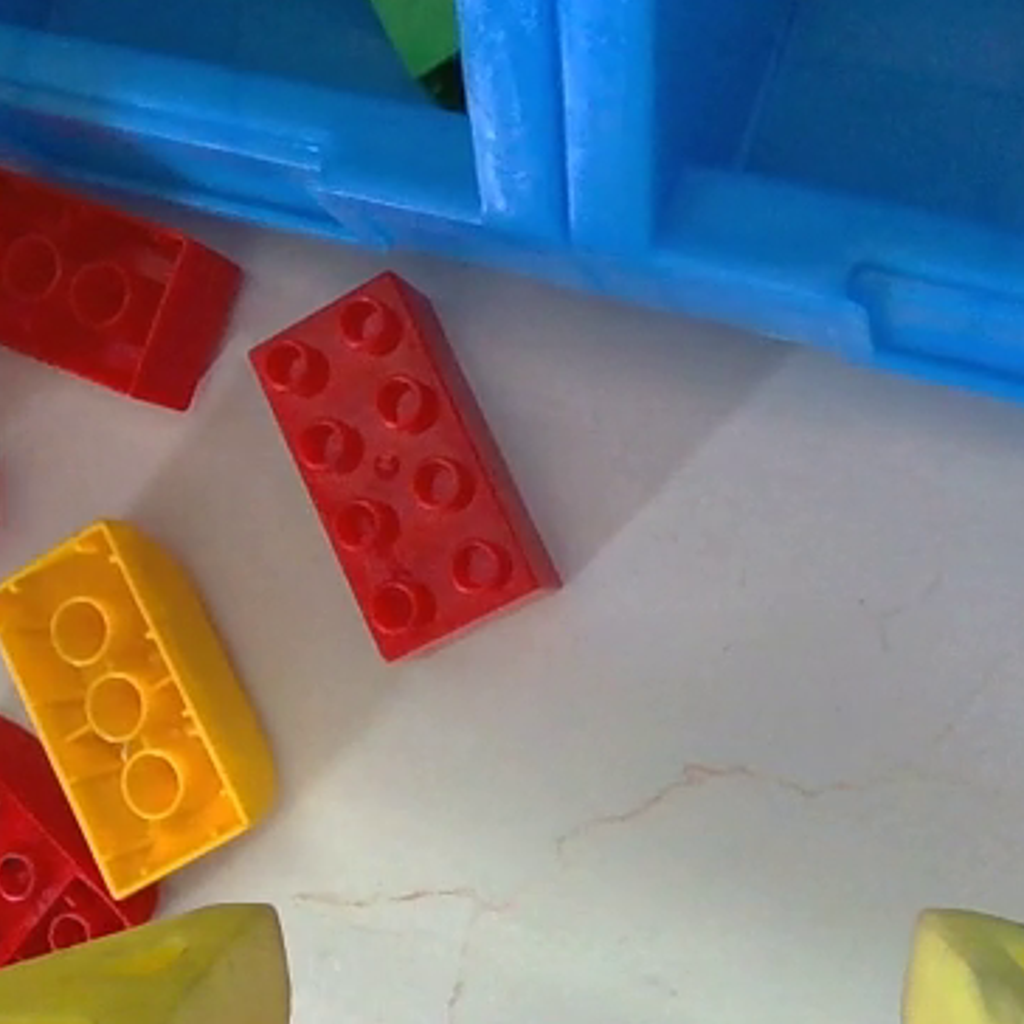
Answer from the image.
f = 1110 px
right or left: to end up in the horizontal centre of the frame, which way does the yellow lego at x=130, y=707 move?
Right.

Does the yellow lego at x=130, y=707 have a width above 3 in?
No.

